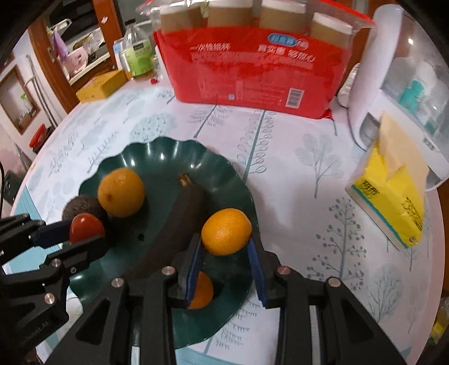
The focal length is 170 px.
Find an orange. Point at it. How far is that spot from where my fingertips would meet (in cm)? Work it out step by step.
Where the fingertips would meet: at (226, 240), depth: about 12.9 cm
Orange: at (226, 231), depth: about 10.8 cm
Forward = object depth - fingertip depth = 10.8 - 12.9 = -2.1 cm
Right of the fingertips: about 0.0 cm
Down from the fingertips: about -1.2 cm
Distance = sqrt(forward^2 + right^2 + down^2) = sqrt((-2.1)^2 + 0.0^2 + (-1.2)^2) = 2.4 cm
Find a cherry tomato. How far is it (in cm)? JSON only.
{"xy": [86, 226], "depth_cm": 10.3}
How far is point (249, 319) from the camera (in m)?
0.13
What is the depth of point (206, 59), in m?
0.18
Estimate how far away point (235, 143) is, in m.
0.23
